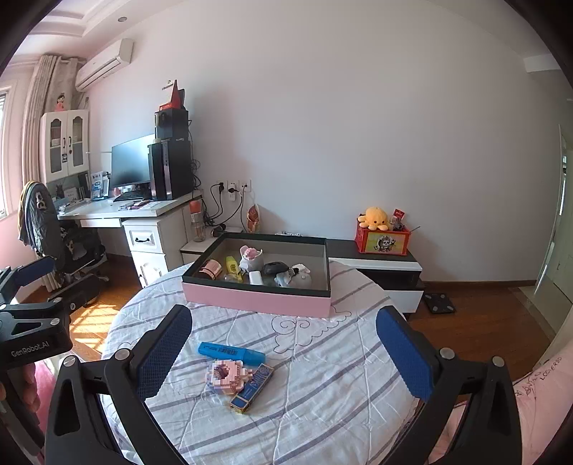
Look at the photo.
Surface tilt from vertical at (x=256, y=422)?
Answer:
approx. 90°
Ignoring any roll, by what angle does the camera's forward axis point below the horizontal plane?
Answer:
approx. 21°
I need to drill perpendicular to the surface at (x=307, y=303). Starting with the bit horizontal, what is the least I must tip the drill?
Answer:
approx. 4°
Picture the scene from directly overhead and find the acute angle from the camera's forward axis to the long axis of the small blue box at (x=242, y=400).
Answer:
approx. 26°
